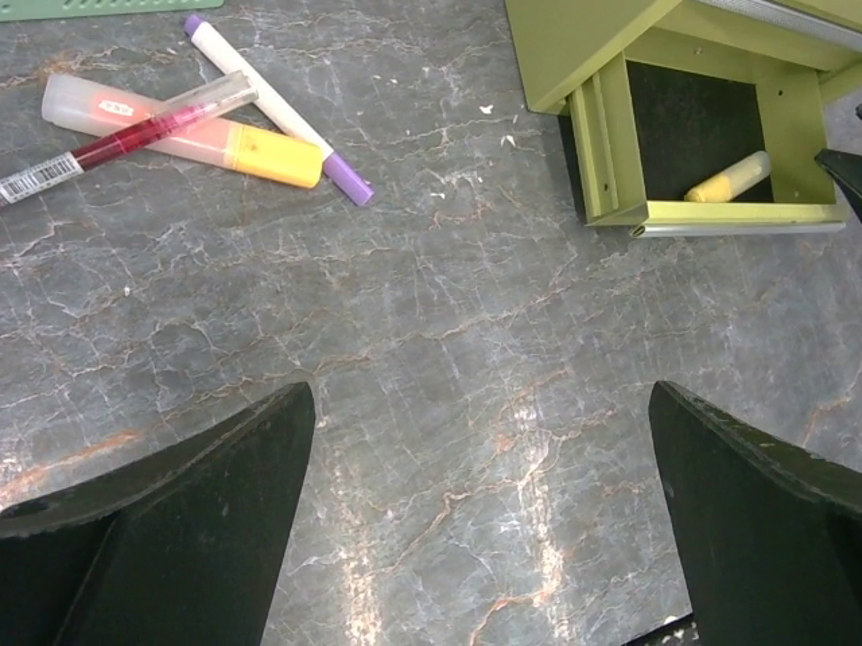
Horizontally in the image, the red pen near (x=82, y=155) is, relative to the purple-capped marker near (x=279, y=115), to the left.
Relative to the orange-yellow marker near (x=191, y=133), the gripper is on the right.
